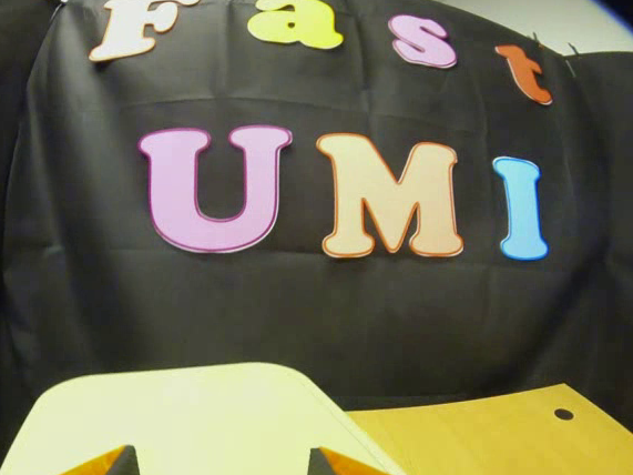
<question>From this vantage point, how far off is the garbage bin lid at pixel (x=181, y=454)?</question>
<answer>135 mm</answer>
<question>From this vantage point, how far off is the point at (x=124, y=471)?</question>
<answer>92 mm</answer>
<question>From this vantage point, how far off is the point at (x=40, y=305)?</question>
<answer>596 mm</answer>
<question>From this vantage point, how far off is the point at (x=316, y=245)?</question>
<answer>706 mm</answer>
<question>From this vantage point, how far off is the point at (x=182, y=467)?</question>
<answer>123 mm</answer>
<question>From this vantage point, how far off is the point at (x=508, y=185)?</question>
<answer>782 mm</answer>
